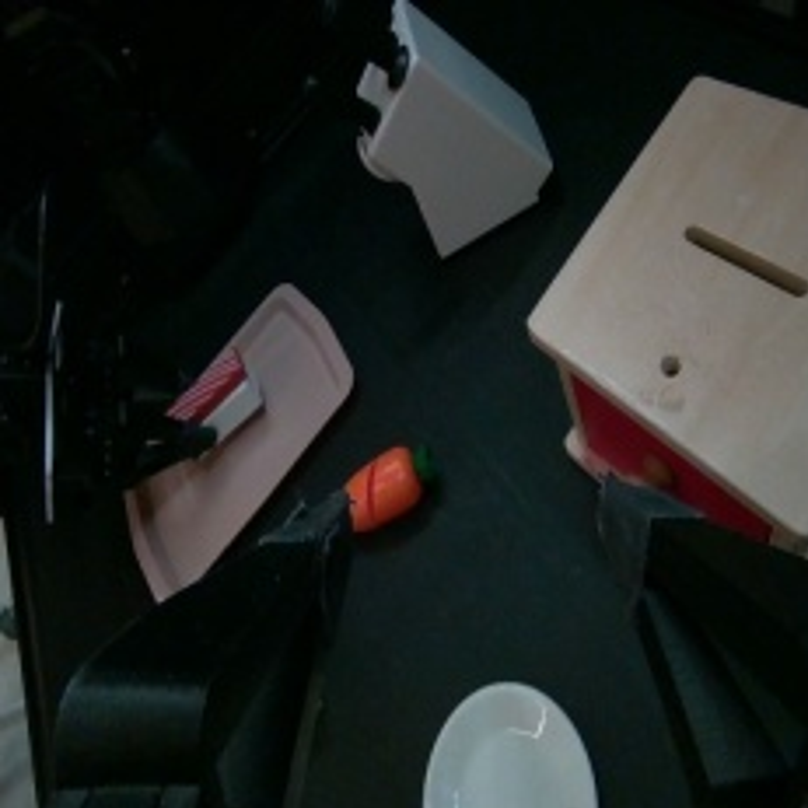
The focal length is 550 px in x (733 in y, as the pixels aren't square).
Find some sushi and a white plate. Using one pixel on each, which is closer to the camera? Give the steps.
Sushi: at (232, 386), depth ≈ 51.4 cm
White plate: at (515, 788), depth ≈ 33.1 cm
Depths: 33.1 < 51.4
Closer to the camera: white plate
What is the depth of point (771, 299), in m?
0.261
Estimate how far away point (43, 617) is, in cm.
54.4
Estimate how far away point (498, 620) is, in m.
0.380
